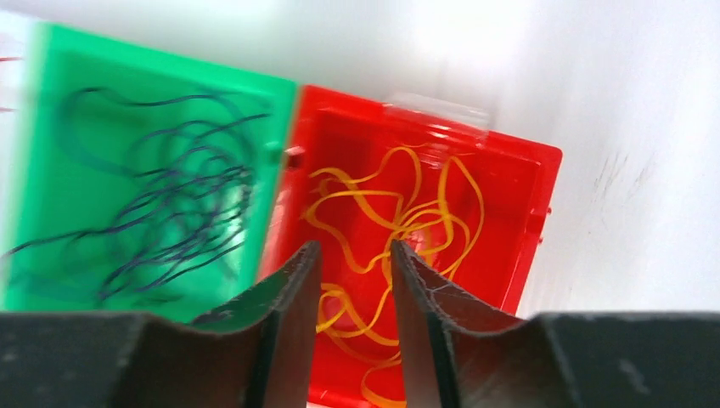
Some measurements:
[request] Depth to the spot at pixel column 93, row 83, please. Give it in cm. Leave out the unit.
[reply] 18.1
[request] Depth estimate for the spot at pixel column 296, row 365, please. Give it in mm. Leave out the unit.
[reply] 94
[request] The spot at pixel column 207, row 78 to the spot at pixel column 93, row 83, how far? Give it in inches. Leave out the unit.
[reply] 2.6
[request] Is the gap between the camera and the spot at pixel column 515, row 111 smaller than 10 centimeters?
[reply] nope
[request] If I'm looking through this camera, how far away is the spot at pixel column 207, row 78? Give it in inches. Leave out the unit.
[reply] 6.5
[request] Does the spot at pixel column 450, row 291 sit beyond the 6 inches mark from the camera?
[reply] nope
